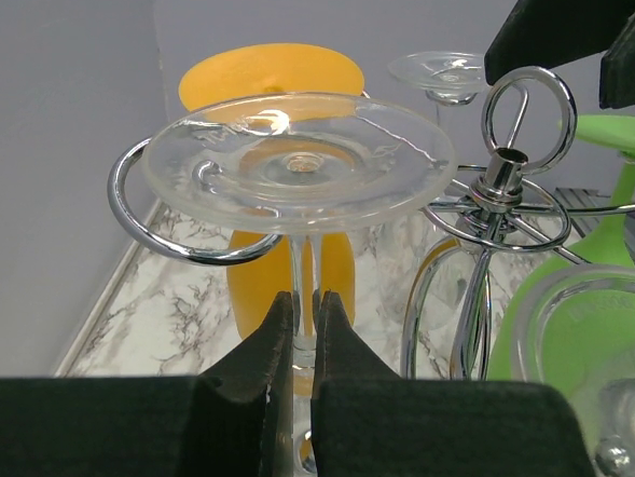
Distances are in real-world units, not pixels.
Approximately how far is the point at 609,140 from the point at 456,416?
207 mm

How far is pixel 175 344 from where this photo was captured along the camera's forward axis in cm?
48.2

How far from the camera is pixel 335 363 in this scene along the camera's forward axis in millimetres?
85

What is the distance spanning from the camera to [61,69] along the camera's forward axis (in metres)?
0.434

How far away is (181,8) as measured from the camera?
2.135 ft

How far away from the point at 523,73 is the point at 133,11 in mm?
592

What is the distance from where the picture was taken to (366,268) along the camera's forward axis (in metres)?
0.604

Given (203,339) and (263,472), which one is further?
(203,339)

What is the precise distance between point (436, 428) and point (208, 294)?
0.540m

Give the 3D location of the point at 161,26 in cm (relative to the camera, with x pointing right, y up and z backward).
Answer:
(-24.3, 32.9, -66.7)

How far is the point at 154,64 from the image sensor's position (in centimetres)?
67.9

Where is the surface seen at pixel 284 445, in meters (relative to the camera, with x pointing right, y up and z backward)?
(-0.006, -0.040, -0.081)

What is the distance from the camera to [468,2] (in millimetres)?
631

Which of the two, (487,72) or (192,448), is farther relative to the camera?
(487,72)

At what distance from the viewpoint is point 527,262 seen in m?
0.647

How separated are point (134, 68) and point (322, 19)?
288 millimetres

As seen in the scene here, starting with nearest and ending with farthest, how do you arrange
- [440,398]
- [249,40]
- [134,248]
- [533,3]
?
[440,398]
[533,3]
[134,248]
[249,40]

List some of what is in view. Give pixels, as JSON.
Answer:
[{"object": "clear wine glass", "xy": [301, 162]}, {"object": "chrome wine glass rack", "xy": [500, 178]}]
